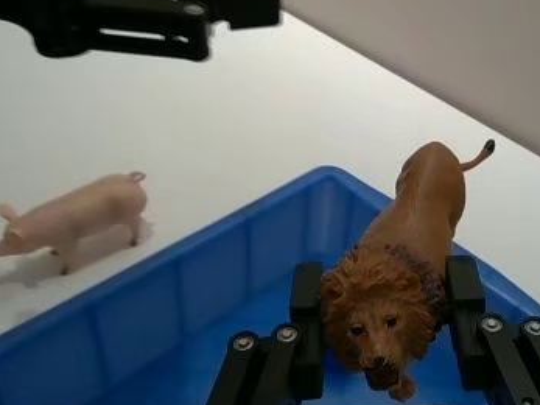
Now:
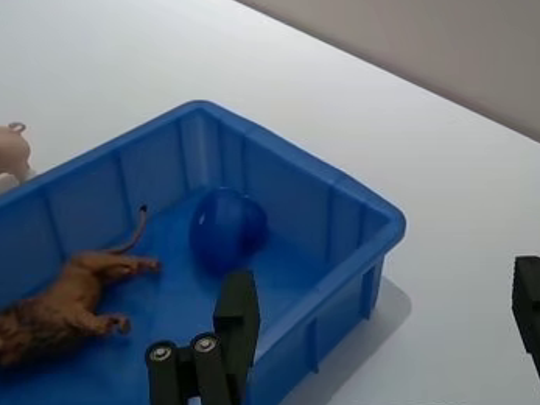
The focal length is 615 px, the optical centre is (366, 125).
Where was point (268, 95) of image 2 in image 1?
[377, 152]
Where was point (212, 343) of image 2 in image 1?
on the gripper
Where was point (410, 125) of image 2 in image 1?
[527, 199]
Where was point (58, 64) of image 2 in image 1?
[163, 99]
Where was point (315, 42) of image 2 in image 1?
[421, 96]
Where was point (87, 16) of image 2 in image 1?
hidden
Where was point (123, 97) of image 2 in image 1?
[230, 142]
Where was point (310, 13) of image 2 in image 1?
[417, 64]
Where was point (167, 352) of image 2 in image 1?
on the gripper
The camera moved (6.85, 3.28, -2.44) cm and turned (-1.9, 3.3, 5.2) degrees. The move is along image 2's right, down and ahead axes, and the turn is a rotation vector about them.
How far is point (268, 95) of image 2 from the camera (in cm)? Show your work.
Match in image 1: (377, 152)
Lens distortion: small
With the camera's turn undone = (377, 152) rotated by (1.9, -3.3, -5.2) degrees = (343, 132)
Disparity in x = 343 - 268 = 75 px
Pixels from centre = 343 - 366 = -23 px
Depth = (focal length × move right - pixels from centre × move ahead) / disparity = (615 × 6.85 - (-23) × (-2.44)) / 75 = (4212.75 - 56.12) / 75 = 4156.63 / 75 = 55.4 cm
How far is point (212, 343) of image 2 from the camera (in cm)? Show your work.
Match in image 1: it moves with the camera, so can't triangulate
Depth by eye ≈ 14.6 cm
